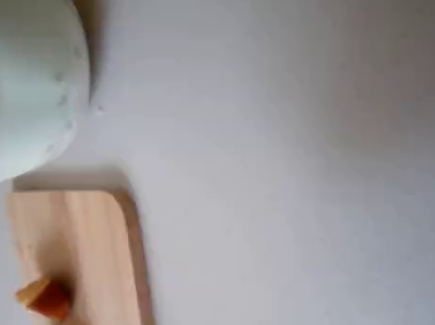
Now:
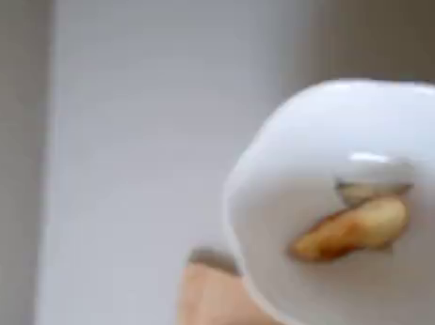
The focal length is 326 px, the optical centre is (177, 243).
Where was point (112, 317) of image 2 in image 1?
[5, 280]
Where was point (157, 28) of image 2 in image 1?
out of view
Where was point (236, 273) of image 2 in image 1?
[23, 192]
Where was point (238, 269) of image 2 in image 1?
[24, 186]
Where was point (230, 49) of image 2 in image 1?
out of view
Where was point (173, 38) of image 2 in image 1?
out of view
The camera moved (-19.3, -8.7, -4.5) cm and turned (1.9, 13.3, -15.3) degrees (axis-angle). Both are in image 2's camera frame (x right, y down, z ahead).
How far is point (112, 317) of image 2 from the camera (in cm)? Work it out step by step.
Same point in image 1: (5, 280)
Lens distortion: small
Without the rotation = (5, 280) rotated by (-1.9, -13.3, 15.3) degrees = (-114, 232)
Shift in x = -114 − 112 = -226 px
Pixels from centre = -114 − 177 = -291 px
Depth = (focal length × move right − pixels from centre × move ahead) / shift = (326 × (-19.3) − (-291) × (-4.5)) / (-226) = (-6291.8 − 1309.5) / (-226) = -7601.3 / (-226) = 33.6 cm
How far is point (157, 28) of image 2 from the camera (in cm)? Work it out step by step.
Same point in image 1: out of view, so can't triangulate
Depth by eye ≈ 26.2 cm
